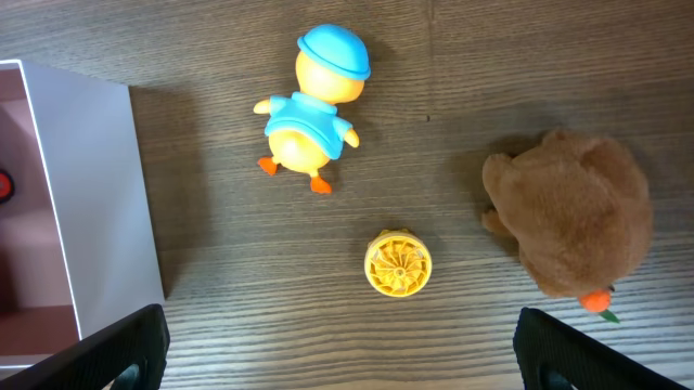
Give me a length estimate for the blue hat at (x=331, y=44).
a: 10.1 centimetres
b: 4.7 centimetres
c: 1.0 centimetres
d: 2.2 centimetres
Answer: b
